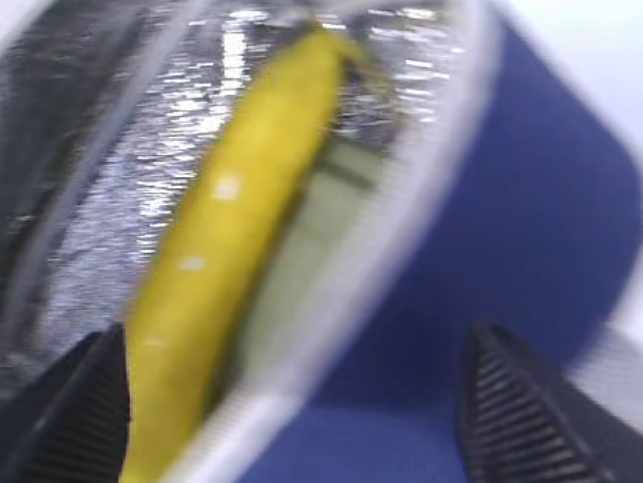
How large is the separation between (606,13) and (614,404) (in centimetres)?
17.4

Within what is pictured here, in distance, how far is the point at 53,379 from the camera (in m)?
0.10

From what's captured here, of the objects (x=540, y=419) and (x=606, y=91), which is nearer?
(x=540, y=419)

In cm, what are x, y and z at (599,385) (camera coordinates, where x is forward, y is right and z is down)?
(27.2, 10.7, 5.6)

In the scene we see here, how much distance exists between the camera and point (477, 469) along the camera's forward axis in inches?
4.44

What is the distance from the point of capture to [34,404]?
90 millimetres

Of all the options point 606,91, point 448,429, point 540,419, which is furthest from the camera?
point 606,91

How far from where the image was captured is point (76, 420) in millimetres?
95

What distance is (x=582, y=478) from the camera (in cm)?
7.8

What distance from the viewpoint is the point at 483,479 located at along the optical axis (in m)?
0.11

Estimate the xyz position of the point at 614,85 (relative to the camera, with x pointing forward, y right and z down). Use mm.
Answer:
(305, 128, -68)

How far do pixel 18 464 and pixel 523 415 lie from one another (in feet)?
0.21

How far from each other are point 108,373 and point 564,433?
0.220 feet

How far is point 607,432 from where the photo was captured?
0.281 ft

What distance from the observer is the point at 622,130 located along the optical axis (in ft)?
0.97

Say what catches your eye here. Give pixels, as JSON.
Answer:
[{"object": "lunch box", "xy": [315, 249]}, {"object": "banana", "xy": [237, 226]}]

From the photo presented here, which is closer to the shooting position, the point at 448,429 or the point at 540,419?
the point at 540,419
